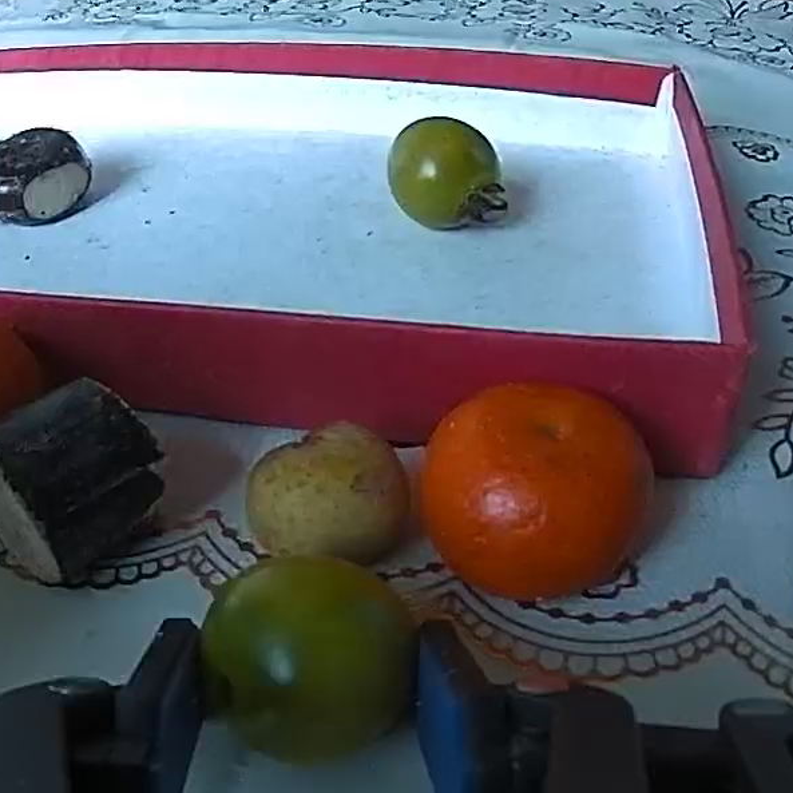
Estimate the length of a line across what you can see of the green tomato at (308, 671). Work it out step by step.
Real size: about 2.9 cm
Endpoints: (308, 556), (308, 762)
Size in pixels = 762 - 556 = 206 px
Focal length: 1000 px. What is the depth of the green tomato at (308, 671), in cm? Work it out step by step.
Depth = focal length * real size / size in pixels = 1000 * 2.9 / 206 = 14.1 cm
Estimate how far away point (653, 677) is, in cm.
16.5
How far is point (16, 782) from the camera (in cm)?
7.5
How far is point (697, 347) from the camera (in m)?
0.19
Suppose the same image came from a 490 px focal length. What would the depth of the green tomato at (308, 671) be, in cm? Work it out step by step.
Depth = focal length * real size / size in pixels = 490 * 2.9 / 206 = 6.9 cm
